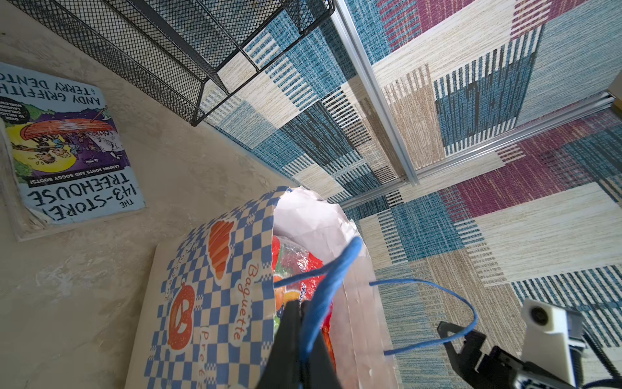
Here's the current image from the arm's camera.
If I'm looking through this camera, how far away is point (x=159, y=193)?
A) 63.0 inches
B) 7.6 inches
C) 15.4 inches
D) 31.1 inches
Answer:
C
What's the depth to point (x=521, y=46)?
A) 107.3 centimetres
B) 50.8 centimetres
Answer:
B
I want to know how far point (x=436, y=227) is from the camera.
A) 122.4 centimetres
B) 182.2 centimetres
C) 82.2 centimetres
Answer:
C
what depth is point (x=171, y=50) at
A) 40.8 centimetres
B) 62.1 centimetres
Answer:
A
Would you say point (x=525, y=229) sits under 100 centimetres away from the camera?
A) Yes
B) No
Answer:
A
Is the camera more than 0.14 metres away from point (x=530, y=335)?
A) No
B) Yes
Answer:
B
